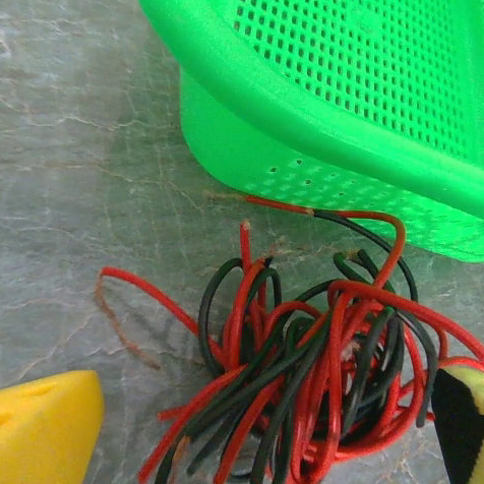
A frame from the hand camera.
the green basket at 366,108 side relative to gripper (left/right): Right
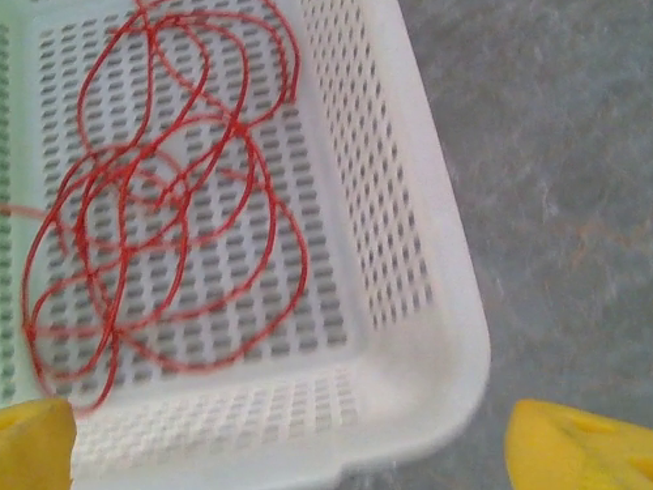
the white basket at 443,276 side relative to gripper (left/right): Right
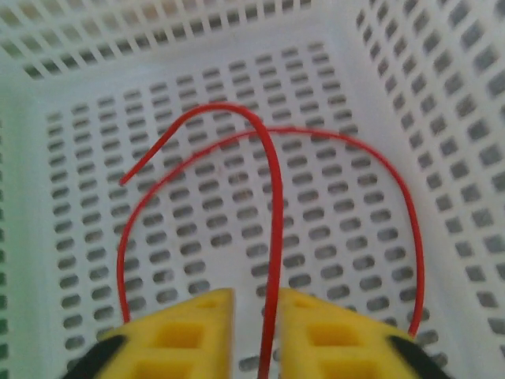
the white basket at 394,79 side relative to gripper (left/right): Right
